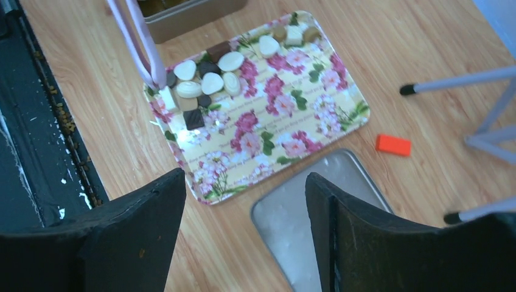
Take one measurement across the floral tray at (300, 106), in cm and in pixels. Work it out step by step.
True size ≈ 29.8 cm
Opposite edges: (172, 150), (340, 59)
Apparent size = sqrt((340 - 172)^2 + (150 - 59)^2) = 191 px
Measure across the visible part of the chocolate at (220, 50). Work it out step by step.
True size ≈ 3.4 cm
Opposite edges: (210, 56), (230, 46)
Apparent size = sqrt((230 - 210)^2 + (56 - 46)^2) = 22 px
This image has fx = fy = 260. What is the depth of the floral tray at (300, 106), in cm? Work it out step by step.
Depth = focal length * true size / apparent size = 260 * 29.8 / 191 = 40.6 cm
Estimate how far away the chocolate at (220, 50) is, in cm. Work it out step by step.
Depth = focal length * true size / apparent size = 260 * 3.4 / 22 = 40.2 cm
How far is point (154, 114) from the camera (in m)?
0.376
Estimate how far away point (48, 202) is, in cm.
35.9
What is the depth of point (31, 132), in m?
0.375
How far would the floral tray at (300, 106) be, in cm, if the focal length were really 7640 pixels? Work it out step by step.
Depth = focal length * true size / apparent size = 7640 * 29.8 / 191 = 1192.0 cm
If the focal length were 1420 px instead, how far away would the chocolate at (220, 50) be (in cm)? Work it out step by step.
Depth = focal length * true size / apparent size = 1420 * 3.4 / 22 = 219.5 cm
